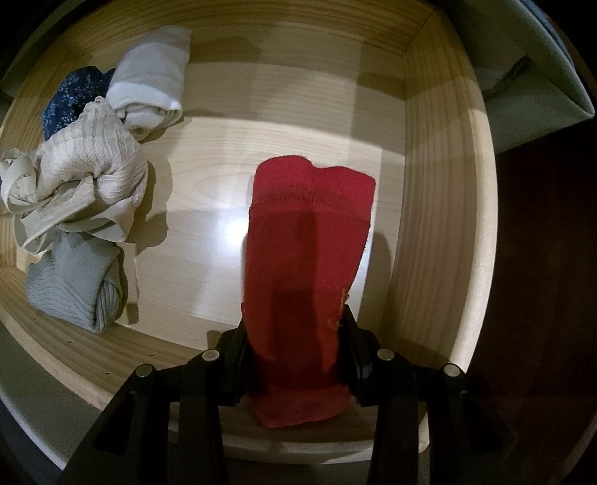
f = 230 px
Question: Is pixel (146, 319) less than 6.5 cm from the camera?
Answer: no

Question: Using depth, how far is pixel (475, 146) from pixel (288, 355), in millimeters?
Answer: approximately 129 mm

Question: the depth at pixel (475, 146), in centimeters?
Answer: approximately 7.5 cm

